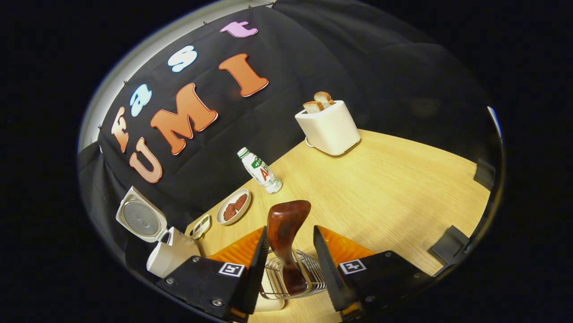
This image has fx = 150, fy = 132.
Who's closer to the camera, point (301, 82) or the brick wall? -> I don't see any brick wall in this image.
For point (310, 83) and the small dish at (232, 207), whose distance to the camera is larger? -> Point (310, 83)
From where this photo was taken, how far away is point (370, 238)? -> 165 mm
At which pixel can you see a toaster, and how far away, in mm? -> (329, 128), 349 mm
